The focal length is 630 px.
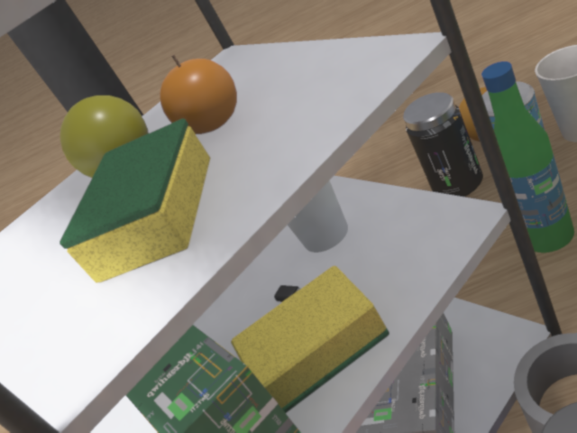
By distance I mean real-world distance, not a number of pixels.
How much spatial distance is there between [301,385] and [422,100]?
48.9cm

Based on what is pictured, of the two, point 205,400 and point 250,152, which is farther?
point 250,152

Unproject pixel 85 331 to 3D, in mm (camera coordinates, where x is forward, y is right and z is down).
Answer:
(368, -117, 66)

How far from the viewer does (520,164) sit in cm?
64.6

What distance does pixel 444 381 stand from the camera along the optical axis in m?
0.598

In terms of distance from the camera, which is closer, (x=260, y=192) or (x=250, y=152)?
(x=260, y=192)

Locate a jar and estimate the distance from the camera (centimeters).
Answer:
[443,144], 80.6 centimeters

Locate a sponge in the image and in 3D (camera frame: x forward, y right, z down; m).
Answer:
[139,203], at (0.374, -0.087, -0.008)

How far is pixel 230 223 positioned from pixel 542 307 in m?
0.362

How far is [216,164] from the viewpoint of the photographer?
45.7 cm

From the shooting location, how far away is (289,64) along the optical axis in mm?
542

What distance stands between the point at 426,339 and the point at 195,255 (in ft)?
1.046

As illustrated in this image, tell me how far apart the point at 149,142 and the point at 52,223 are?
5.12 inches

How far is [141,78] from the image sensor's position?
2.063m

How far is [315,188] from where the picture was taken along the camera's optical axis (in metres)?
0.388

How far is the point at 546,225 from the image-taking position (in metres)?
0.691

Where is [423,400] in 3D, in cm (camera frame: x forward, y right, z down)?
(56.1, 12.1, 16.6)

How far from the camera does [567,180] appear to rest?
0.789m
